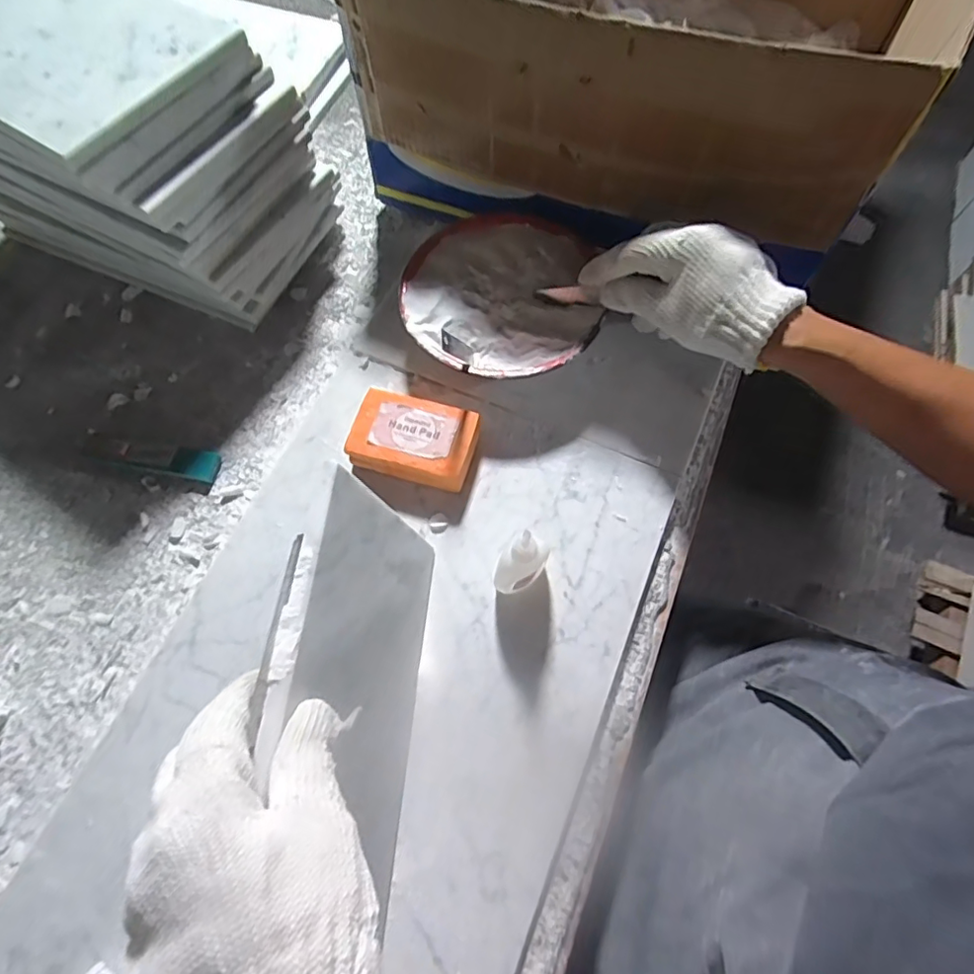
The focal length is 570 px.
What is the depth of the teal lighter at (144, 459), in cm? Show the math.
Edges: (84, 440), (220, 469)
Physical span ≈ 11.4 cm
Apparent span = √((220 - 84)² + (469 - 440)²) = 139 px
Distance = focal length · physical span / apparent span = 570 · 11.4 / 139 = 46.7 cm
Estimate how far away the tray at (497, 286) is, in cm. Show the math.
Edges: (399, 309), (604, 311)
Physical span ≈ 16.7 cm
Apparent span = √((604 - 399)² + (311 - 309)²) = 205 px
Distance = focal length · physical span / apparent span = 570 · 16.7 / 205 = 46.4 cm
